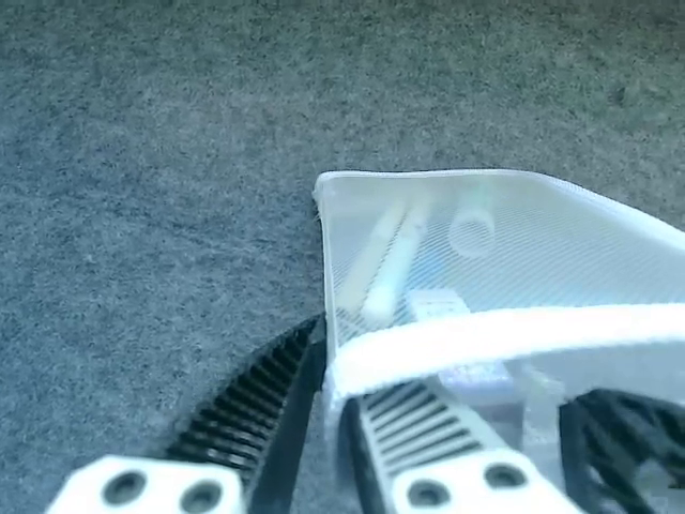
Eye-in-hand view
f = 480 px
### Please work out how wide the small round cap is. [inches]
Just about 1.0in.

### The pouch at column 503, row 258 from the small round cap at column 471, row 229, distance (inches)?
Around 0.9in, point to point.

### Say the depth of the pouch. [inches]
10.2in from the camera.

